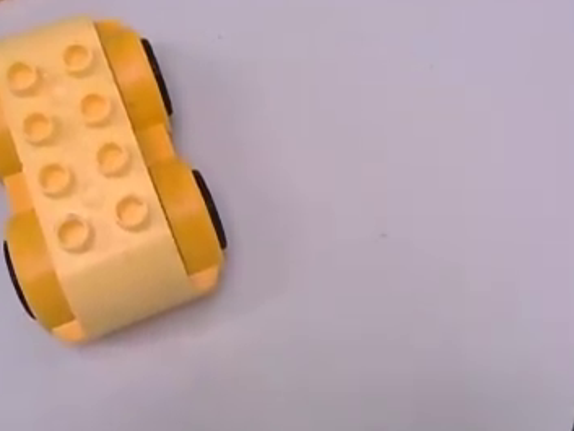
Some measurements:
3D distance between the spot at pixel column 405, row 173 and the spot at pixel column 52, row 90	118 mm
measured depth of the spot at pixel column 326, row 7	235 mm
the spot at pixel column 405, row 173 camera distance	223 mm
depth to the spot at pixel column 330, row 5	236 mm
